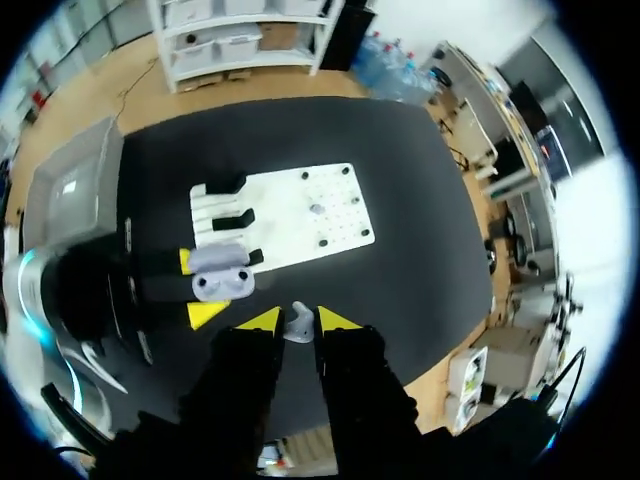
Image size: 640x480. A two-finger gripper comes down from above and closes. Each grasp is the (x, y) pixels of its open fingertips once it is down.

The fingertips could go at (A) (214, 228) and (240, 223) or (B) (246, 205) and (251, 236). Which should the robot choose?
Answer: B

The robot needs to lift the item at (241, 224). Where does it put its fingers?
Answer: [[231, 211], [237, 237]]

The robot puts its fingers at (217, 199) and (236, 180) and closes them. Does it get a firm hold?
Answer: No

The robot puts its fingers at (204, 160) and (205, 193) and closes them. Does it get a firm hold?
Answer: No

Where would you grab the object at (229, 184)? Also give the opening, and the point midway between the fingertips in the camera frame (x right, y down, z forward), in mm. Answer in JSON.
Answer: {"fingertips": [[225, 178], [228, 202]], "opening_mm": 43, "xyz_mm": [-128, -70, 317]}

